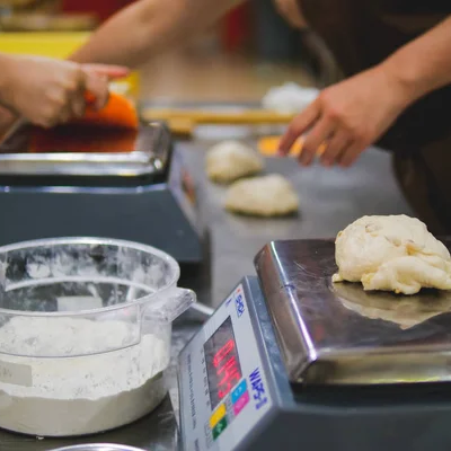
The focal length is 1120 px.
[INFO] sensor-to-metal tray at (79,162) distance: 1.337 m
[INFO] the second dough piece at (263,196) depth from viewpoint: 1.604 m
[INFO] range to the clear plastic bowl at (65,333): 1.066 m
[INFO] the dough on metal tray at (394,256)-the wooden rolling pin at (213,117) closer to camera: The dough on metal tray
